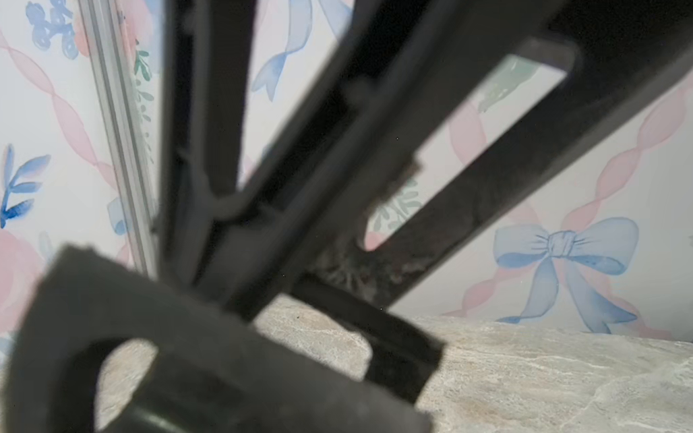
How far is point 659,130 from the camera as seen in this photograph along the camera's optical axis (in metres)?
0.468

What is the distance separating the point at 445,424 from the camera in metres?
0.345

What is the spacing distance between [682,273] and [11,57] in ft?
2.464

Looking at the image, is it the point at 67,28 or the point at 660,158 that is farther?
the point at 67,28

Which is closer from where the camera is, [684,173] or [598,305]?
[684,173]

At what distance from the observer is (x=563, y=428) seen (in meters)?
0.339

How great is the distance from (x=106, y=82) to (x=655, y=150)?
0.642 m

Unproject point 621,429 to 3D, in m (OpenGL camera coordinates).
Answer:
(0.207, -0.152, -0.336)

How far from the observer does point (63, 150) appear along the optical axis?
0.567 m

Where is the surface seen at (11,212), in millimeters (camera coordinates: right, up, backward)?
(-382, 3, -498)

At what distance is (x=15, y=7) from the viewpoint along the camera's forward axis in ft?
1.700

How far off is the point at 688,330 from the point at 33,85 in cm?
77.7

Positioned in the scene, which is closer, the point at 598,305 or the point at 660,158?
the point at 660,158

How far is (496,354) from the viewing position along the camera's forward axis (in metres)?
0.439

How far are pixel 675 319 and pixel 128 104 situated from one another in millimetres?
706

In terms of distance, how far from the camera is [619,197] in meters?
0.489

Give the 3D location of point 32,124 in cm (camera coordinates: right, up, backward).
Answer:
(-36.8, 9.8, -52.8)

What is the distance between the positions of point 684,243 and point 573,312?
0.394 ft

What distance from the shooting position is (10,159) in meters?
0.501

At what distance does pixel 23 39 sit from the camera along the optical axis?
0.525 meters

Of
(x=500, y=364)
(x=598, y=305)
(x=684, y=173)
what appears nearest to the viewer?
(x=500, y=364)

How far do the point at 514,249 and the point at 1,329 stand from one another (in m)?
0.587

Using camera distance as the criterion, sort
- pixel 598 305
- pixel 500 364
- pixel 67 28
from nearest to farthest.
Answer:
pixel 500 364, pixel 598 305, pixel 67 28
